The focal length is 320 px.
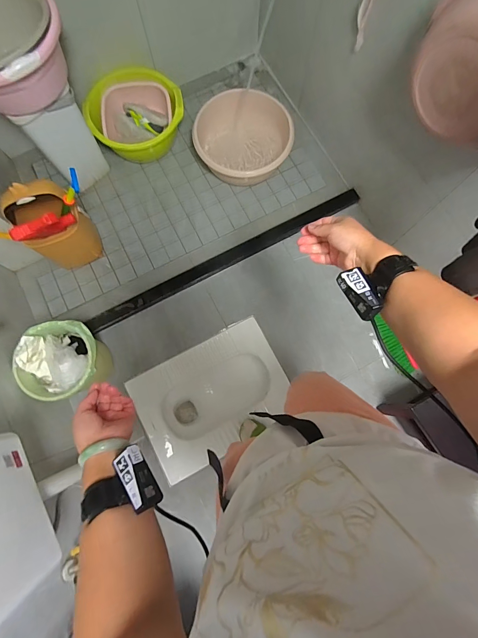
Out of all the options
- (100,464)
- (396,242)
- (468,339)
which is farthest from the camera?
(396,242)

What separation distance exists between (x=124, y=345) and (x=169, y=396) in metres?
0.281

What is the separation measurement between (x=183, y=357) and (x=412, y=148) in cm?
112.1

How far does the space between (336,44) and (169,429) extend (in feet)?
5.144

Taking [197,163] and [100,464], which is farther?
[197,163]

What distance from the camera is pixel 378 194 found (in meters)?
1.302

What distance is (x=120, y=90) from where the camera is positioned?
4.519 ft

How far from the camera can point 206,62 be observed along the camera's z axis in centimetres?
148.4

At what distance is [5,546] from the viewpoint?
0.613 metres

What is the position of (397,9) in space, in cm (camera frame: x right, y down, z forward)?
(43.8, -85.3, 89.0)

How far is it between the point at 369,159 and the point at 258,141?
507 mm

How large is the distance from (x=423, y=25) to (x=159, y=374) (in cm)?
136.1

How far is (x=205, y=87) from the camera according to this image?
155.8 centimetres

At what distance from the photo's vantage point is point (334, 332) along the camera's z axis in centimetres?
128.9

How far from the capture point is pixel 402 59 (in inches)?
36.19

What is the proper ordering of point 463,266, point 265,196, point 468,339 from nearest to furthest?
point 468,339 < point 463,266 < point 265,196

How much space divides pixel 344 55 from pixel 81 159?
1.075 metres

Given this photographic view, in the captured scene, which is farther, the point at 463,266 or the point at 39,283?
the point at 39,283

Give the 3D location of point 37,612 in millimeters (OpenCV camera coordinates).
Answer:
(-417, 607, 666)

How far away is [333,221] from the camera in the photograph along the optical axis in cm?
52.0

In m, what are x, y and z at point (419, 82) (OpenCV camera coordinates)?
(0.436, -0.572, 0.779)

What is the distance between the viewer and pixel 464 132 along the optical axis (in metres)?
0.809

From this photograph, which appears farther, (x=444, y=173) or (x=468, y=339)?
(x=444, y=173)
